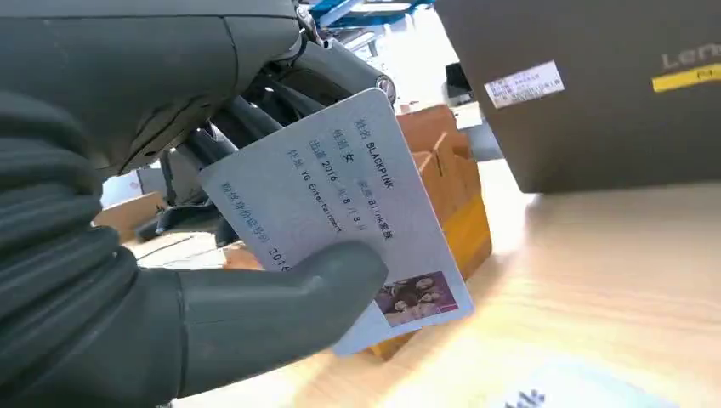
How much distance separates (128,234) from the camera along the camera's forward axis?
1.195 meters

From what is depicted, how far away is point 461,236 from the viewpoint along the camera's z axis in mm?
304

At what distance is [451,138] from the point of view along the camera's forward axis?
0.967ft

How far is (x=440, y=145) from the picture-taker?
28.1cm
